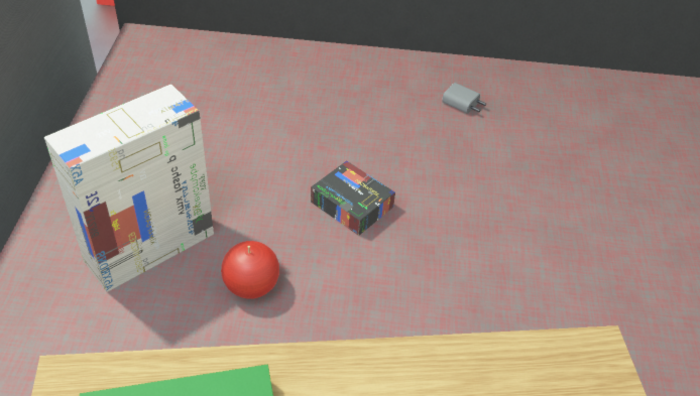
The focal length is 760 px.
Q: Please compute the straight-line distance between the box at <352, 198> and the plug at <462, 98>. Answer in centimeters. Answer in JSON.
A: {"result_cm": 27.7}
Q: Give me the depth of the spot at pixel <53, 198>. Answer in centimeters. Answer in JSON.
A: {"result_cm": 97.2}
Q: How far away does the plug at <462, 98> sit from the point where this was shot? Answer in centimeters. Answer in JSON.
A: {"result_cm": 112.5}
Q: Work out how far the spot at pixel <166, 254> is from the camera's viewpoint. Answer in centimeters. Answer in JSON.
A: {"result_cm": 90.5}
Q: Next: the spot at pixel <467, 100> or the spot at pixel <197, 159>, which is closer to the camera? Answer in JSON.
A: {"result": "spot at pixel <197, 159>"}
Q: Is the box at <352, 198> less than 50 centimetres from the camera? Answer in JSON.
A: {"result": false}
